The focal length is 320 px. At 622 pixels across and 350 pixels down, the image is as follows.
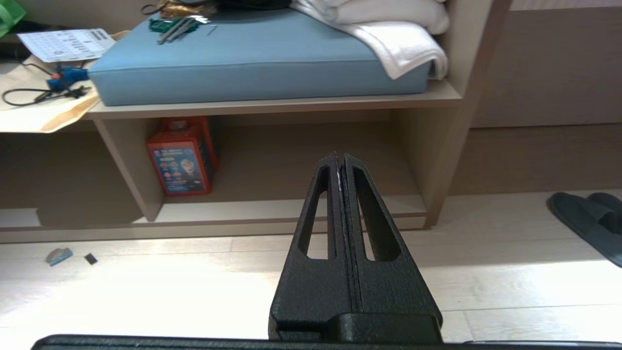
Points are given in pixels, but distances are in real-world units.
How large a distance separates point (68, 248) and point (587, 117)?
1935 millimetres

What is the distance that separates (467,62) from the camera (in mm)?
641

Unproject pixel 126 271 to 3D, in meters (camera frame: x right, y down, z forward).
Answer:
(-0.507, 0.257, 0.847)

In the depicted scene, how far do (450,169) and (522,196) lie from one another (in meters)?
0.41

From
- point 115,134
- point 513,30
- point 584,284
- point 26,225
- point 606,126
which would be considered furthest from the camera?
point 606,126

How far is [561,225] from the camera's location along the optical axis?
93.3 centimetres

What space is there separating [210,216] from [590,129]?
151.6cm

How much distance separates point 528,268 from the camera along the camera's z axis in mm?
832

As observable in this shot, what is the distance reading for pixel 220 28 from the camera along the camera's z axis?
75.1cm

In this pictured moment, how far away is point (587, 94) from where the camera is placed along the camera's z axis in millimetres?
1229

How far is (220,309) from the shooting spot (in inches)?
30.16

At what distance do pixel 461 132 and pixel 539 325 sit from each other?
0.48m

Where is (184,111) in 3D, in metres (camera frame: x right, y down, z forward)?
(-0.274, -0.141, 0.672)

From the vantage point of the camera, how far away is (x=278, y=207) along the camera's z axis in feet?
3.02

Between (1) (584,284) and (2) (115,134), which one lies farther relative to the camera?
(1) (584,284)

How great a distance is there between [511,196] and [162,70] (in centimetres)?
106.4

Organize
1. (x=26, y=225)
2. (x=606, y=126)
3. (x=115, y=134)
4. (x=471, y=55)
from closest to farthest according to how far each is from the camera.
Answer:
(x=471, y=55) → (x=115, y=134) → (x=26, y=225) → (x=606, y=126)

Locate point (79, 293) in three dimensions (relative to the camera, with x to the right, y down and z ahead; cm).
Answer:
(-60.2, 30.1, 80.1)

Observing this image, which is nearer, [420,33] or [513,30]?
[420,33]

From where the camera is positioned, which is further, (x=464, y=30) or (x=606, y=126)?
(x=606, y=126)

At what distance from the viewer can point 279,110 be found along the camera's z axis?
67.6 centimetres

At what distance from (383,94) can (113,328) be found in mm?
815

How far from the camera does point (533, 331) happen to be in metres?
0.71
